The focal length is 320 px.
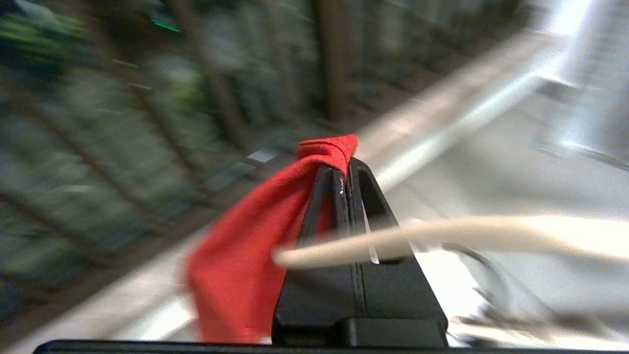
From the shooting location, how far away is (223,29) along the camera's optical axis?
0.60 m

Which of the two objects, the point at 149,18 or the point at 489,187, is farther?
the point at 489,187

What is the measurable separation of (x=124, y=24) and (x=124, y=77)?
0.09 meters

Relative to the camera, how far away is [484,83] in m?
1.03

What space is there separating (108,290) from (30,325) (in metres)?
0.16

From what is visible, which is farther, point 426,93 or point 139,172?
point 426,93

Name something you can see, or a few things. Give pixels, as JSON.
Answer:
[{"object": "wire", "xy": [467, 234]}, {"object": "garment", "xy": [236, 266]}]

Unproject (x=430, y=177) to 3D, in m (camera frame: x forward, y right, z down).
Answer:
(1.188, 0.422, -0.013)

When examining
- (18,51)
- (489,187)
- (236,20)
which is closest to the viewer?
(18,51)

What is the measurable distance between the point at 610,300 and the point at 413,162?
2.112 ft

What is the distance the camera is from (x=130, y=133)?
0.60 m

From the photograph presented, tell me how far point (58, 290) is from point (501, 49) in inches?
57.19

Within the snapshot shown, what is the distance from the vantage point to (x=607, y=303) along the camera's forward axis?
864 millimetres

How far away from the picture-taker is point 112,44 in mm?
503

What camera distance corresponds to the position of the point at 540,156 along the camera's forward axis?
3.877 ft

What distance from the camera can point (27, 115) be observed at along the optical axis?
19.51 inches

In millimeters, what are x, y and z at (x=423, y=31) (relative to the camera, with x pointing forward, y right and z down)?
(876, 293, -407)

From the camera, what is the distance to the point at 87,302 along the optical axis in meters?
0.74
